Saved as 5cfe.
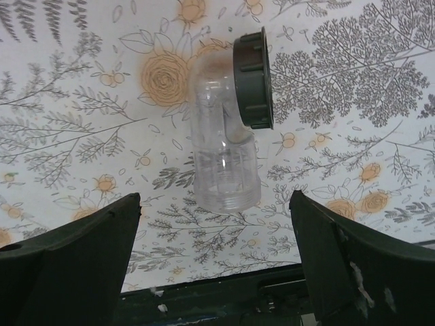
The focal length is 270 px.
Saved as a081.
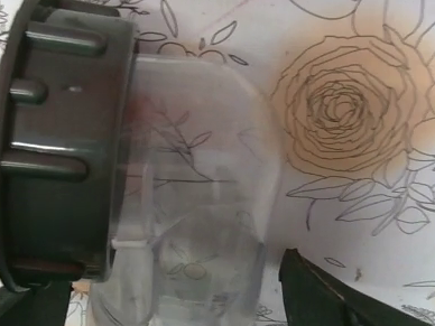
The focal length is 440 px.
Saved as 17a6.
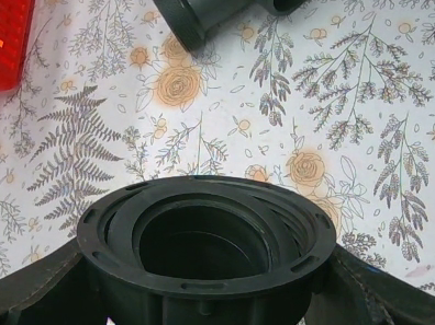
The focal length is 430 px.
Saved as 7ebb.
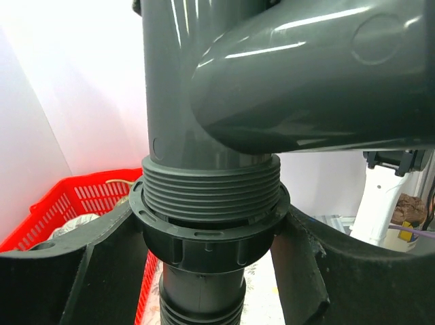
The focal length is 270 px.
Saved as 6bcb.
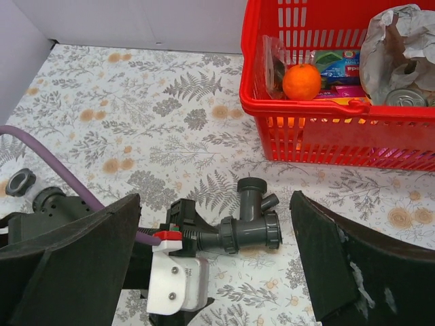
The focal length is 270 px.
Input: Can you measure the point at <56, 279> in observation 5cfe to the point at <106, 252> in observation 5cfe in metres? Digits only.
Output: 0.033
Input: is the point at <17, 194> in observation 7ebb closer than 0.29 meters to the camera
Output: No
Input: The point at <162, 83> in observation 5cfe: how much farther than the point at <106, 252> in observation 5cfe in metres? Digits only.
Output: 0.113
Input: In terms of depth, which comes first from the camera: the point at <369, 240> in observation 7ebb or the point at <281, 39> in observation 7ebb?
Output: point at <281, 39> in observation 7ebb
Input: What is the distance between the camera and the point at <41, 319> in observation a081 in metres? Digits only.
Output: 0.108
